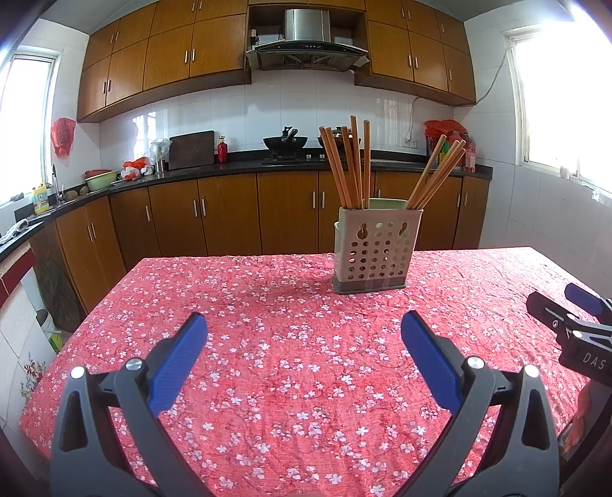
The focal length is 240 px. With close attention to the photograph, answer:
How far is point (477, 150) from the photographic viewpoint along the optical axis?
162.8 cm

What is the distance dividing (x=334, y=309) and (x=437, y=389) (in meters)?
0.282

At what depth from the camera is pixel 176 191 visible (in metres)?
1.324

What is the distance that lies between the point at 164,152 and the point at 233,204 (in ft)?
3.086

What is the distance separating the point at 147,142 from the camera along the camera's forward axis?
5.356ft

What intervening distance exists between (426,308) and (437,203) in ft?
5.102

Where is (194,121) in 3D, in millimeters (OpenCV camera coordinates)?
(-953, -1103, 1640)

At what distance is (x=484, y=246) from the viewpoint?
1713 millimetres

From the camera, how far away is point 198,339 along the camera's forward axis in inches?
3.76

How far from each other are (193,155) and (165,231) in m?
0.721

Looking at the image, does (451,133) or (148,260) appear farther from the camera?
(451,133)

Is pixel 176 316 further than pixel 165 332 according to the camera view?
Yes

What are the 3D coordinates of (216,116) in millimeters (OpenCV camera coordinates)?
(-749, -1123, 1656)

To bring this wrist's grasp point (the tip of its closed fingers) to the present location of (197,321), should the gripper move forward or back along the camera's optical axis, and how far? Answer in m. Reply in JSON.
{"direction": "back", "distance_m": 0.034}

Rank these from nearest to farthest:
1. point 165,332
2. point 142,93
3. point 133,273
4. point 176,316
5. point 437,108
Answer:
point 165,332
point 176,316
point 133,273
point 142,93
point 437,108

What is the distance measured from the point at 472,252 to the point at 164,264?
781 millimetres

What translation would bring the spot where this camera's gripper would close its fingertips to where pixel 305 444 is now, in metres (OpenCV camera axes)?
(0.001, 0.139, 0.026)

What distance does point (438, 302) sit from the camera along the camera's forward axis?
1.134ft

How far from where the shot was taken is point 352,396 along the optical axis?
20.6 cm

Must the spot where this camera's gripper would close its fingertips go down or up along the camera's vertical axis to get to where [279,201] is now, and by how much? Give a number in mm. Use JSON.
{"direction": "up", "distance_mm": 339}

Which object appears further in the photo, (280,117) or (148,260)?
(280,117)

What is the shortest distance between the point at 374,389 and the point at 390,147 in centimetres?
215.7

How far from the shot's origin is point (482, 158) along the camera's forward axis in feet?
5.215

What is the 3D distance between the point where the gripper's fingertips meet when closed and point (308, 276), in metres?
0.305

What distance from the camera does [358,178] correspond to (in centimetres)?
28.8

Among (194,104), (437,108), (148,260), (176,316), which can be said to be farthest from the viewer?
(437,108)

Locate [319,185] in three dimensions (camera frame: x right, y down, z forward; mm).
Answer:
(89, -401, 1441)
